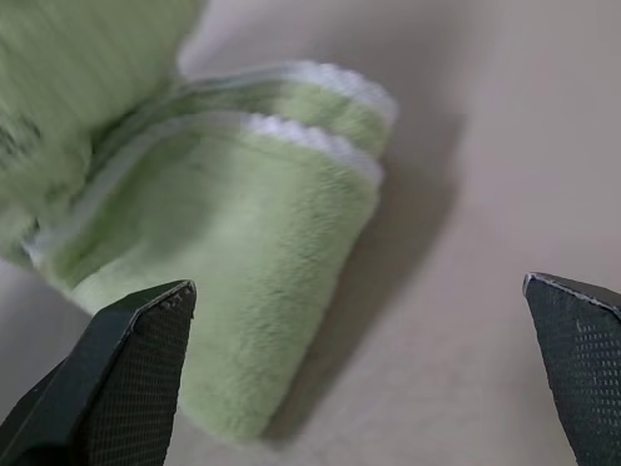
<question>Along the viewing direction, how far away is the spot at pixel (298, 356)? Reply in plain English.</question>
<answer>The image puts the spot at pixel (298, 356) at a depth of 160 mm.</answer>
<question>how far away is the spot at pixel (177, 335) from the camera in this shot
Reply in plain English.</question>
<answer>Along the camera's viewing axis, the spot at pixel (177, 335) is 91 mm out.</answer>
<question>The spot at pixel (288, 420) and the spot at pixel (189, 129): which is further from the camera? Reply in plain English.</question>
<answer>Of the pair the spot at pixel (288, 420) and the spot at pixel (189, 129), the one farther out is the spot at pixel (189, 129).</answer>
<question>Not the pixel distance, the real one: how far is the spot at pixel (298, 356) from the spot at pixel (177, 335)? Reply in plain English.</question>
<answer>Taking depth into account, the spot at pixel (298, 356) and the spot at pixel (177, 335) are 75 mm apart.</answer>
<question>How far back from the lens is the spot at pixel (341, 228)? Reply in plain English.</question>
<answer>The spot at pixel (341, 228) lies at roughly 161 mm from the camera.</answer>
<question>How distant is the spot at pixel (189, 129) from the spot at pixel (113, 1)? Reply in plain English.</question>
<answer>The actual distance between the spot at pixel (113, 1) and the spot at pixel (189, 129) is close to 52 mm.</answer>
